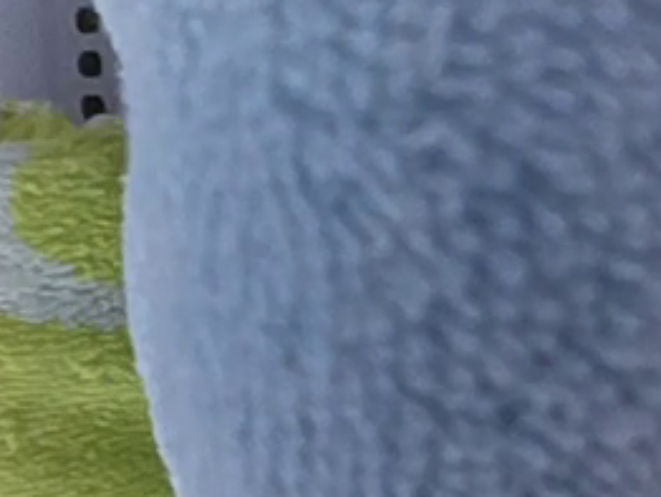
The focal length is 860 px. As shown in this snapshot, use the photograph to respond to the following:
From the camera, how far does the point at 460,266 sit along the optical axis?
0.052 m

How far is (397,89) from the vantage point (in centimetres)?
5.1

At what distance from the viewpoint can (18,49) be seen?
0.648 ft

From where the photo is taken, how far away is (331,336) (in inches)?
2.18

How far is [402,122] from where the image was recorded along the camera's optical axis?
0.051m

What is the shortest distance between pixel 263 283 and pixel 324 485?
0.014 metres

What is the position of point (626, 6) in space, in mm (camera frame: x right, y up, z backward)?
(17, 14, -47)

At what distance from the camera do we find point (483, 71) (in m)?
0.049

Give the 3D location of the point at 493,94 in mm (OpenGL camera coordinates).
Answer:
(10, 9, -50)

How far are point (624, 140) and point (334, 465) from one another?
0.028 m

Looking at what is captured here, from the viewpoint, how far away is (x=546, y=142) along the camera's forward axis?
0.163 feet

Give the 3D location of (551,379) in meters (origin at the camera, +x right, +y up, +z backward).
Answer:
(0.014, -0.008, -0.052)

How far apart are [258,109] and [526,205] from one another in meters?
0.018

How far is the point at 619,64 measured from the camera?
0.158 ft

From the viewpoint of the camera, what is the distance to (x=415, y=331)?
53 mm
